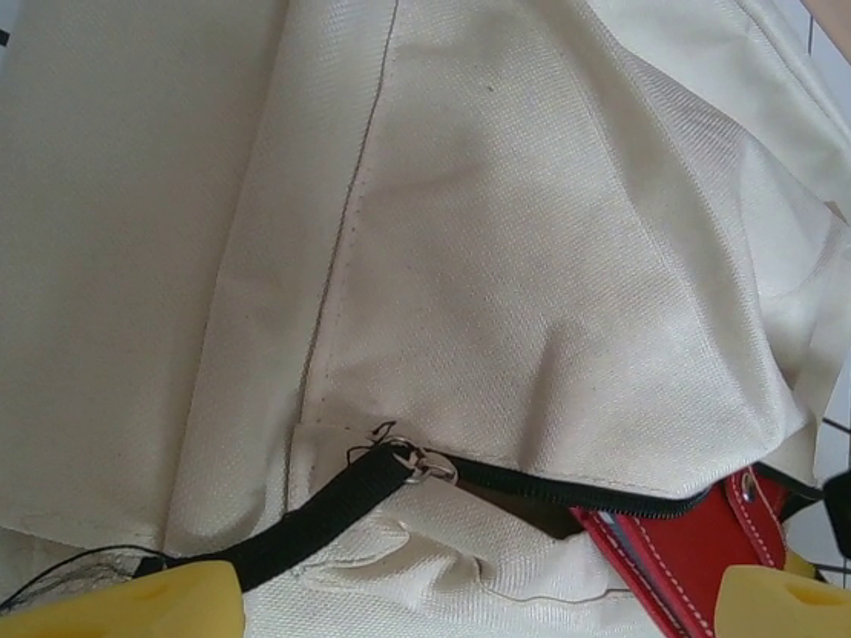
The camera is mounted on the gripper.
You're looking through the wrist camera. How would you move to aim straight at the bag located at (548, 236) in centimetres? Answer: right by 1.7 cm; up by 3.5 cm
L/R offset to the dark zipper located at (497, 479) from the tips in centimetres? Answer: right by 0.4 cm
What is the distance between the camera and the bag located at (548, 236) in centimetres? Answer: 15.3 cm
How far is the black pull strap located at (374, 476) laterally from where the fingertips are in centimetres? Answer: left by 2.1 cm
what's the forward distance to the dark zipper located at (497, 479) from the fingertips along the gripper's pointing direction
Report lengths in centimetres. Answer: 4.8 cm
